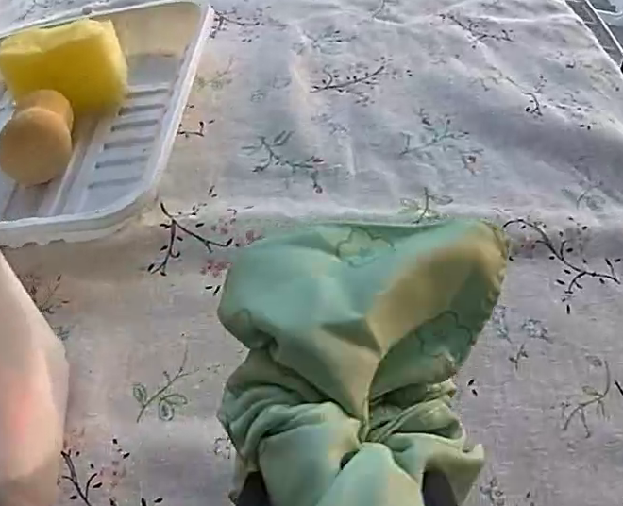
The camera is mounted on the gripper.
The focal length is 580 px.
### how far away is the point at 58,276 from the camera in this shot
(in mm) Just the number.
242

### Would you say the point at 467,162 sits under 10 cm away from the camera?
no

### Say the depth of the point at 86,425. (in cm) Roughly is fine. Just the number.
20

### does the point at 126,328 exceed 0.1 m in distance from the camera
yes

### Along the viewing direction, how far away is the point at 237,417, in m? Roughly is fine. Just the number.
0.11

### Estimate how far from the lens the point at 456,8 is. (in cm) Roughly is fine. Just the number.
38

